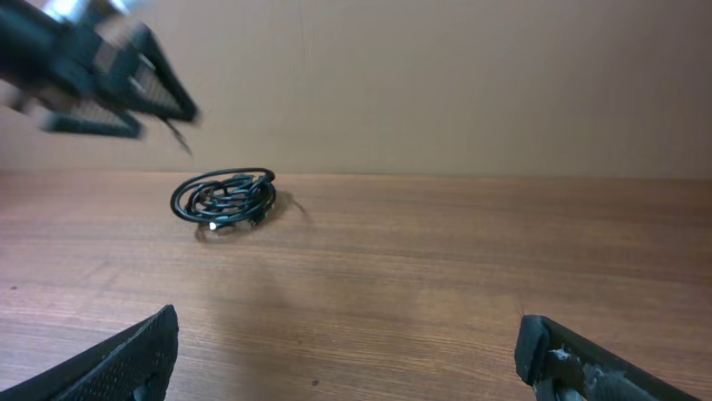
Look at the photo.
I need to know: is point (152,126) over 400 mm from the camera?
Yes.
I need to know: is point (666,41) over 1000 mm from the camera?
No.
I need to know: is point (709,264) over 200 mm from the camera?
Yes.
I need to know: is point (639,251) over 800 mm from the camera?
No.
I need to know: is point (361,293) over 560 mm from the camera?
No.
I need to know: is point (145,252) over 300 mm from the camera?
Yes.
